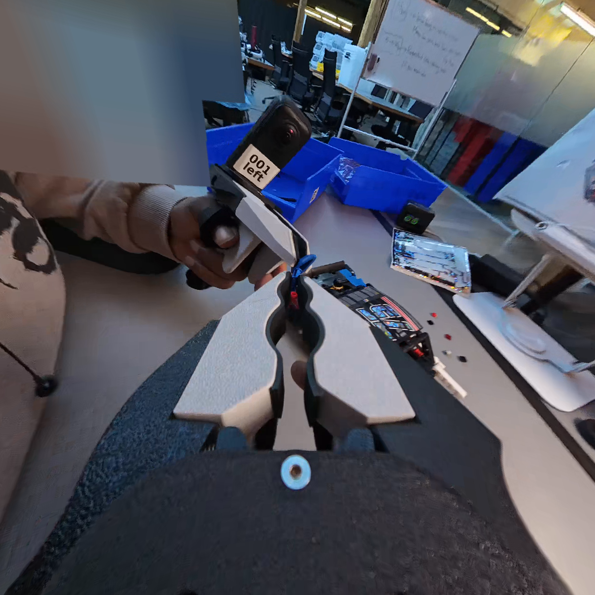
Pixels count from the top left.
<question>i need the depth for point <383, 320>
Tell me briefly.</question>
<answer>26.8 cm or so.</answer>
<question>i need the depth for point <526, 127>
Tell me briefly.</question>
<answer>340.4 cm or so.</answer>
<question>i need the depth for point <213, 258>
Tell me briefly.</question>
<answer>22.7 cm or so.</answer>
<question>i need the depth for point <465, 179>
Tell me briefly.</question>
<answer>442.2 cm or so.</answer>
<question>i need the depth for point <508, 85>
Tell me briefly.</question>
<answer>358.9 cm or so.</answer>
<question>i need the depth for point <284, 256>
Tell me briefly.</question>
<answer>15.5 cm or so.</answer>
<question>Checking: how far is point <538, 536> from my camera right now? Tell me briefly.</question>
<answer>22.8 cm from the camera.</answer>
